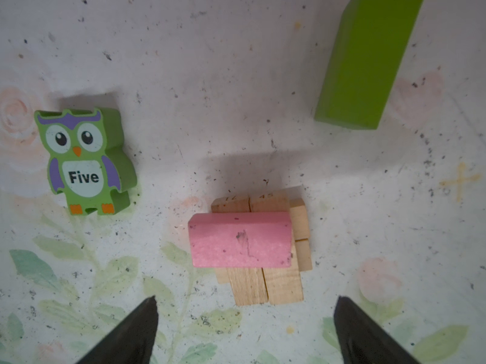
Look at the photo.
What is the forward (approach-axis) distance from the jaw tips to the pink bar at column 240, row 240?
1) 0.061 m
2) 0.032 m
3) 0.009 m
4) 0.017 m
2) 0.032 m
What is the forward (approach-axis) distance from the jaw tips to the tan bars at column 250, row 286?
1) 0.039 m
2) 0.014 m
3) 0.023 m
1) 0.039 m
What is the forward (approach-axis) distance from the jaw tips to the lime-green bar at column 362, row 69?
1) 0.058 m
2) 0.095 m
1) 0.058 m
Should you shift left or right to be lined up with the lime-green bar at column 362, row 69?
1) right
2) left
1) right
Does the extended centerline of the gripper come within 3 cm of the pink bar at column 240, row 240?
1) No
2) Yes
2) Yes
